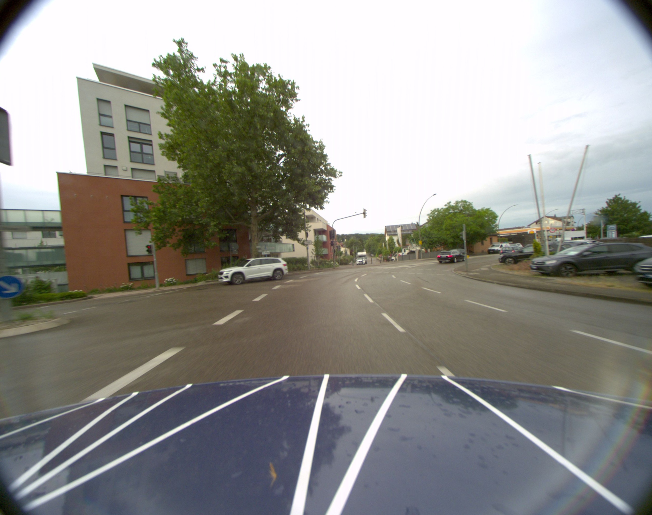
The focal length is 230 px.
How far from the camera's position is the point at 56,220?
1761cm

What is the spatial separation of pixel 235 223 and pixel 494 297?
18.4 m

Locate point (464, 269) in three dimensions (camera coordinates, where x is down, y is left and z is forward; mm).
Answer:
(781, -11239, 18785)

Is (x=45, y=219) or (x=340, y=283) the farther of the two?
(x=45, y=219)

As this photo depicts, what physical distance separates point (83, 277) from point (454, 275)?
27.9 meters

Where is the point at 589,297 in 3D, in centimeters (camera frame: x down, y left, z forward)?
(117, -812, 708)

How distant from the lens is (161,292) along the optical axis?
14.1 meters

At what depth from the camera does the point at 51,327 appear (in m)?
6.04

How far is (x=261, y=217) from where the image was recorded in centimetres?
2129

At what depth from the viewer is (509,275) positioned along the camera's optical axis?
1335 cm

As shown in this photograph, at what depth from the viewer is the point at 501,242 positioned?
51.4 meters

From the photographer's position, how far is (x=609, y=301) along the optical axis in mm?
6621

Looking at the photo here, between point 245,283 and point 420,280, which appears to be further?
point 245,283

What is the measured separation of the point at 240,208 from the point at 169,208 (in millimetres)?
5106

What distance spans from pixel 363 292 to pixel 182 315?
6944mm

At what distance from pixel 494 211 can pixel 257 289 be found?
47.0 m

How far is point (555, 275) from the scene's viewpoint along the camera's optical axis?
10760mm

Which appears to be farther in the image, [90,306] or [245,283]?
[245,283]

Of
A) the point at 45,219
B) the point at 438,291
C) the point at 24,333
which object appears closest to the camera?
the point at 24,333

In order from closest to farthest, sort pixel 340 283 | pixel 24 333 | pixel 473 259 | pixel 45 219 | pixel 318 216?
pixel 24 333
pixel 340 283
pixel 45 219
pixel 473 259
pixel 318 216

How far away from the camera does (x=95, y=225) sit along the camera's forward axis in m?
18.2

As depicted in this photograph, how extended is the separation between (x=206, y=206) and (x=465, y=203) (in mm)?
44600

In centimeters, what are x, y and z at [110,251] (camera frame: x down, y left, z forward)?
(-70, 1770, 1869)
